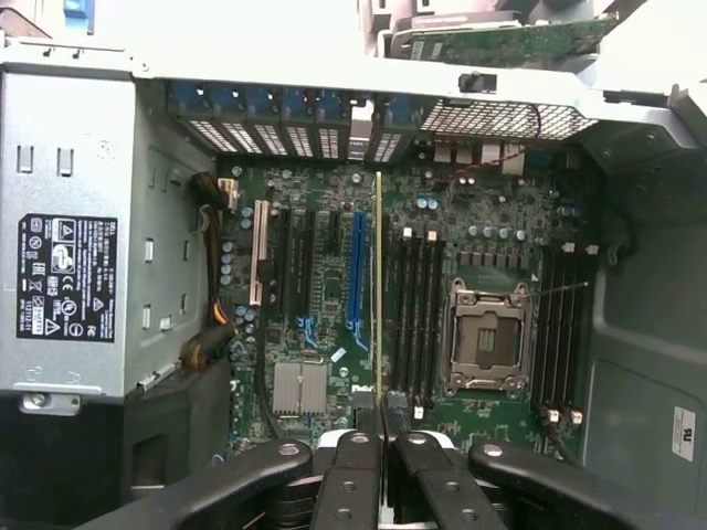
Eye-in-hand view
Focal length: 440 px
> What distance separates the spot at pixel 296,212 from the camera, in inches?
Somewhere near 14.5 in.
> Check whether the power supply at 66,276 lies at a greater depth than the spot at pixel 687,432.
nope
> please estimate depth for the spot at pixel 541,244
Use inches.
Somewhere near 14.5 in.
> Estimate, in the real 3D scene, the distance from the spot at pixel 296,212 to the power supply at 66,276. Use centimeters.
Just about 18.4 cm.
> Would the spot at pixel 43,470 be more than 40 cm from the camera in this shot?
nope
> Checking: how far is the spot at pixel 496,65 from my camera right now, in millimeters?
It's 357 mm away.
